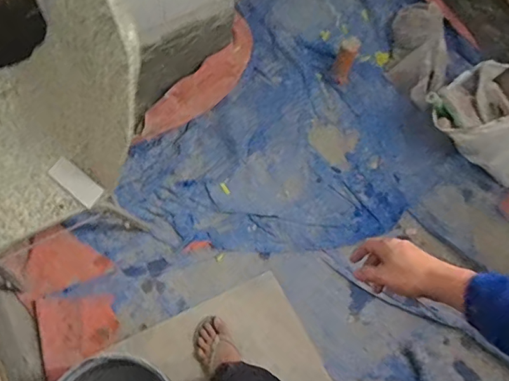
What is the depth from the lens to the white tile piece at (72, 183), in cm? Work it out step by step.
Edge pixels: (54, 163), (98, 202)
True size parallel to the image plane ≈ 14.1 cm
Size in the image = sqrt((98 - 54)^2 + (202 - 163)^2) = 59 px
Focal length ≈ 460 px
Depth = focal length * true size / size in the image = 460 * 14.1 / 59 = 109.9 cm
